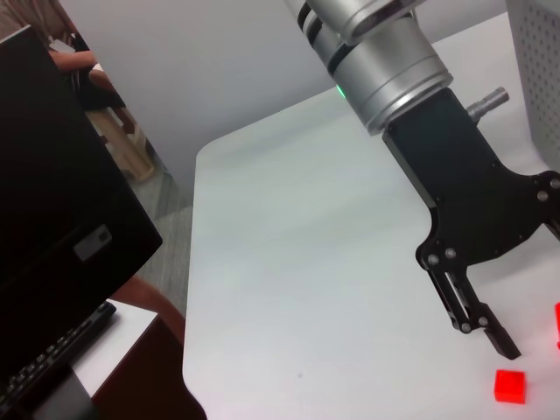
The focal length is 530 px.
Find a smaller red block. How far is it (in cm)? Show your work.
Location: (509, 385)
Endpoints: (509, 402), (512, 370)
Span in the image = √((512 − 509)² + (402 − 370)²) = 32 px
Physical span ≈ 1.8 cm
Depth = focal length × physical span / span in the image = 530 × 1.8 / 32 = 29.8 cm
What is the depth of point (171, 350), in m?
0.836
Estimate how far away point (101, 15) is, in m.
0.653
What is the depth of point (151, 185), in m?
2.463
